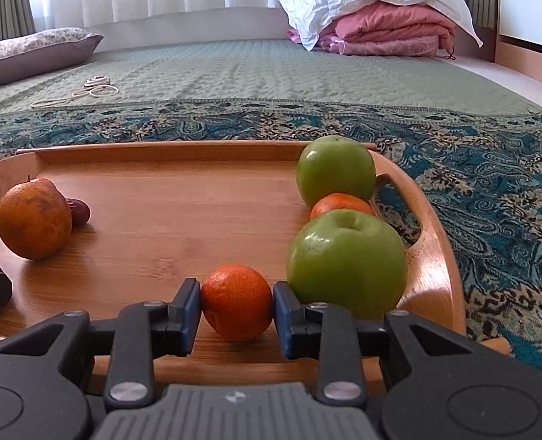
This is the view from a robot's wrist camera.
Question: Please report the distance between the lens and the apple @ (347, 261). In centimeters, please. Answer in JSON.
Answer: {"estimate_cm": 15.1}

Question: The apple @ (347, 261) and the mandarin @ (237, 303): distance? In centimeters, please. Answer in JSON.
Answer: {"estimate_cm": 5.0}

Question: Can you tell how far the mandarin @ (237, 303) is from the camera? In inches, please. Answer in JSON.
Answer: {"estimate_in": 5.3}

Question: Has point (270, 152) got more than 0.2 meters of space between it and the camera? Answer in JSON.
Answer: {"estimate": true}

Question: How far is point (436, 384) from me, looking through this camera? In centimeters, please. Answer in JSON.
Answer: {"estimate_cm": 5.8}

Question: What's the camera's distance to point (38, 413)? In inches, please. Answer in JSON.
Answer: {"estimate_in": 1.8}

